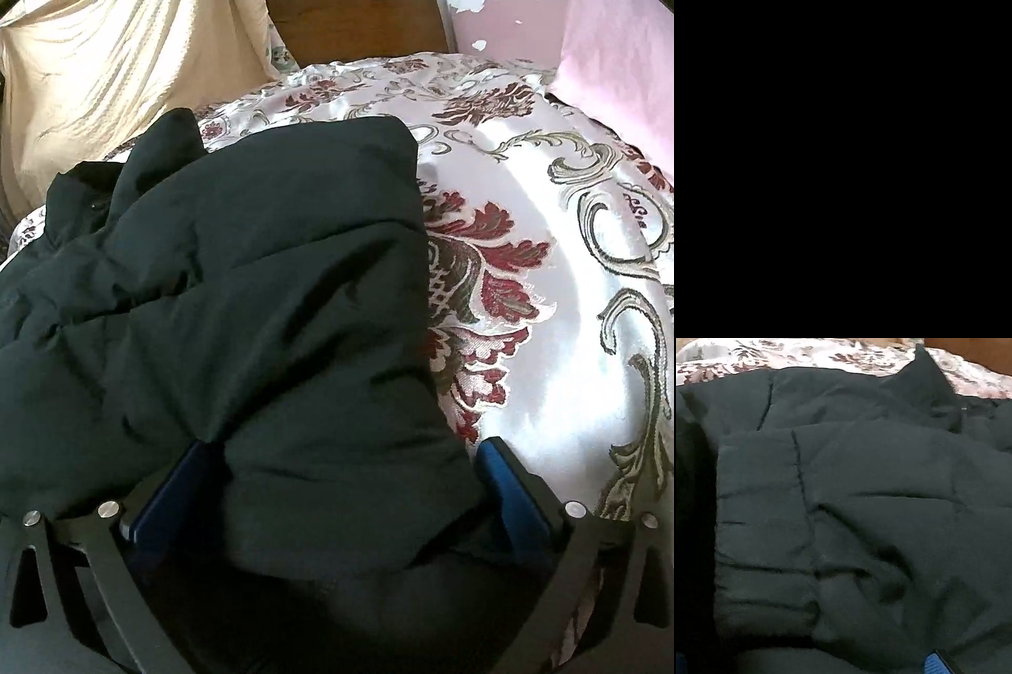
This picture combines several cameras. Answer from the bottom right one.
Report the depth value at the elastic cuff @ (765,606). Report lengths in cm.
That's 9.7 centimetres.
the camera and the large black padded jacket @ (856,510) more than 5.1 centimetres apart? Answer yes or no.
yes
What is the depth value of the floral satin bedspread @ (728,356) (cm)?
Around 36.4 centimetres.
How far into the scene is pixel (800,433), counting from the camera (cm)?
The depth is 14.8 centimetres.
